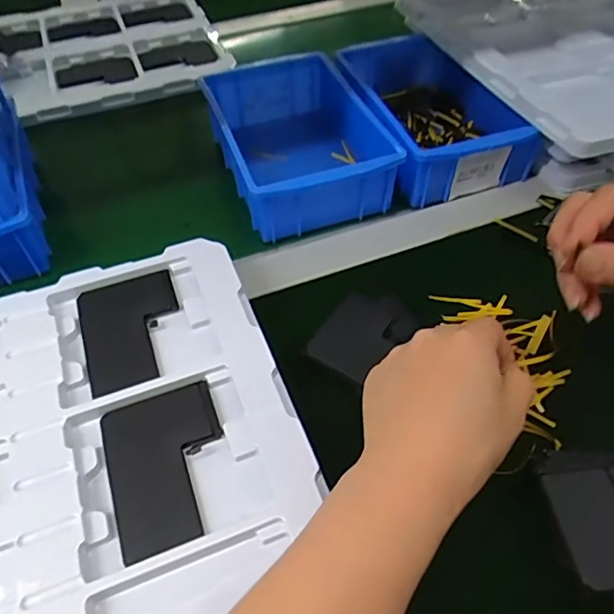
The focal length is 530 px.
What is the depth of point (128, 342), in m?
0.35
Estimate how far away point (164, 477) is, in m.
0.29
